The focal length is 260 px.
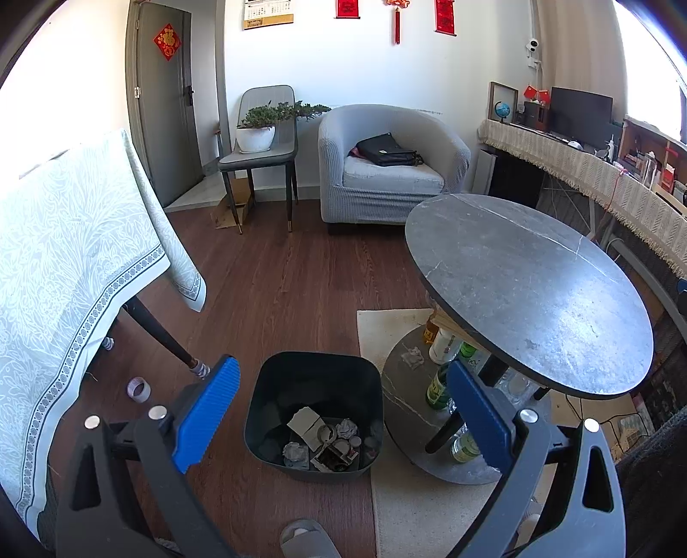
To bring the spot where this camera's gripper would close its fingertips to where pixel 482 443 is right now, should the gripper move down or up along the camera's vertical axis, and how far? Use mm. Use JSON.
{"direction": "down", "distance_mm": 22}

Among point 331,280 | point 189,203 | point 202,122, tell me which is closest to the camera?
point 331,280

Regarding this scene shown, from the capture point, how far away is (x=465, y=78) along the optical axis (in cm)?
118.7

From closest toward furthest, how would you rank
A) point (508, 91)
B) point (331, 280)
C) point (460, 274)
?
point (460, 274) < point (331, 280) < point (508, 91)

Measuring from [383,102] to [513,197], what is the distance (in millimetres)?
1059

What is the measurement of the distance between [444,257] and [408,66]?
5.273ft

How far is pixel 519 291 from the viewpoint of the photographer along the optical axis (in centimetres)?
25.5

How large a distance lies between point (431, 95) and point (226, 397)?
184.9cm

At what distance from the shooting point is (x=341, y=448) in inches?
21.64

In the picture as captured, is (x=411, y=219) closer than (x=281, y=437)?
Yes

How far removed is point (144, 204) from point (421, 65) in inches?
66.73

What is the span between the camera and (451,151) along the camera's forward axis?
39.89 inches

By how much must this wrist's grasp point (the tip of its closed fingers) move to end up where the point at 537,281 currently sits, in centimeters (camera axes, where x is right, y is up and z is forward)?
(25.2, 3.9, 13.9)

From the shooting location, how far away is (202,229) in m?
1.49

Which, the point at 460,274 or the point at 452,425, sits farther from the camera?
the point at 452,425

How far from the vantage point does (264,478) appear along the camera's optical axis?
0.50m

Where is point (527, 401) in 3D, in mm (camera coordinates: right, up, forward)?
(476, -302, 502)

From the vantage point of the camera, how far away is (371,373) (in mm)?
468

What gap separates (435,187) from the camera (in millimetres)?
1107

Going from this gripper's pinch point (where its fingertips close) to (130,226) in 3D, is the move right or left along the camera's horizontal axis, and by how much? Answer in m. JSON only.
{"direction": "left", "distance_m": 0.354}

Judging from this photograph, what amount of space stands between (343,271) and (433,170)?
2.329ft

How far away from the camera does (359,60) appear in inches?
45.83

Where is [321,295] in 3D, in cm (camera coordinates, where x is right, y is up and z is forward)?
(-7.7, -4.2, 101.8)

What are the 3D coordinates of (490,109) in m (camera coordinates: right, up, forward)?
(1.021, 1.195, 1.293)

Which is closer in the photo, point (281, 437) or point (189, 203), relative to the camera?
point (281, 437)

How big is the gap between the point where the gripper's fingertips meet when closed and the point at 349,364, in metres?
0.37

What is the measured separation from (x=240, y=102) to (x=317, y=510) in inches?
75.62
